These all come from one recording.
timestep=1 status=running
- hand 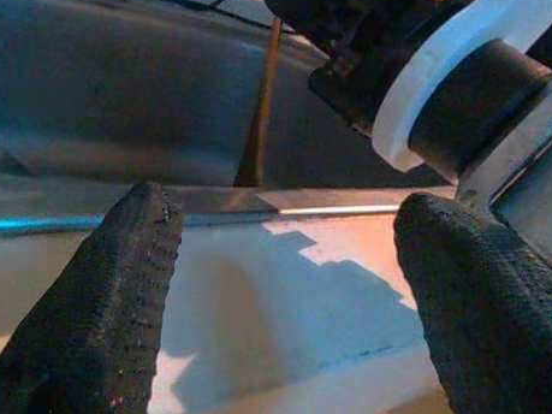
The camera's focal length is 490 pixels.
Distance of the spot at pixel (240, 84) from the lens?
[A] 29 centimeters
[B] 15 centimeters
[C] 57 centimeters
[C] 57 centimeters
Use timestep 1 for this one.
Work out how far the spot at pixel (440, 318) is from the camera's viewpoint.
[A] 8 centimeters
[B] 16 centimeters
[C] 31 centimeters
[A] 8 centimeters
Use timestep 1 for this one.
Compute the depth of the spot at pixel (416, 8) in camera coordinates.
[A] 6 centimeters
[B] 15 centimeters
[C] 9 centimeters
[B] 15 centimeters
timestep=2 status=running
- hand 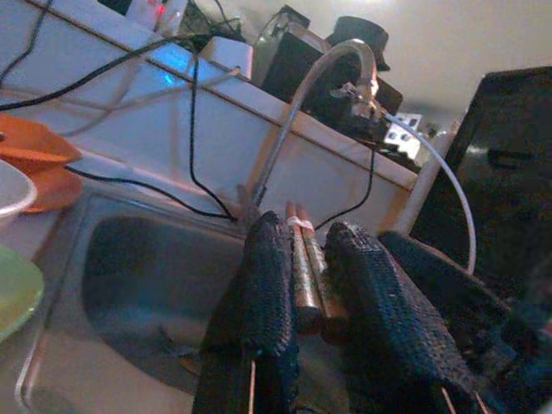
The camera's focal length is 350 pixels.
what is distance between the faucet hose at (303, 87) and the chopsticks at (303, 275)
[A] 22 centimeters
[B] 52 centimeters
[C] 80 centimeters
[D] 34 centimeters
[B] 52 centimeters
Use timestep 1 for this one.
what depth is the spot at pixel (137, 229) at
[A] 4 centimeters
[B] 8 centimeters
[B] 8 centimeters
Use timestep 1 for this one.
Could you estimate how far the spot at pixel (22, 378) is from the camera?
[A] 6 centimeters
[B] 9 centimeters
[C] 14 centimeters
[A] 6 centimeters
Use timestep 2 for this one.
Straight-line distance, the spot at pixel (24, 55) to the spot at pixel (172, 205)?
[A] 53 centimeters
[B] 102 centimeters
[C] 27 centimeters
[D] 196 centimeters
[C] 27 centimeters
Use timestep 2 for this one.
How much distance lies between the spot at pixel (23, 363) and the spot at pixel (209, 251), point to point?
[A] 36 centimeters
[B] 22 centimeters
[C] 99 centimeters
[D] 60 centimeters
[A] 36 centimeters
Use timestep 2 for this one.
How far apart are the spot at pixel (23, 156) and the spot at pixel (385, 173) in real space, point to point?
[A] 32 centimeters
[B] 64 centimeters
[B] 64 centimeters
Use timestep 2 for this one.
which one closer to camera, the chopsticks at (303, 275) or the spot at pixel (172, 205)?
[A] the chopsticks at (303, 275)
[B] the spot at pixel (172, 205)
[A] the chopsticks at (303, 275)
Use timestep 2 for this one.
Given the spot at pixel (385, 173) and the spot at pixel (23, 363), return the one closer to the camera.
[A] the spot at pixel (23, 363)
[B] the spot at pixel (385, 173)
[A] the spot at pixel (23, 363)
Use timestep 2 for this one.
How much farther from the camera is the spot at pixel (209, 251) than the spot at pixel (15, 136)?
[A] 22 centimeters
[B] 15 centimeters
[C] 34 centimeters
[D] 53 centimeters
[B] 15 centimeters
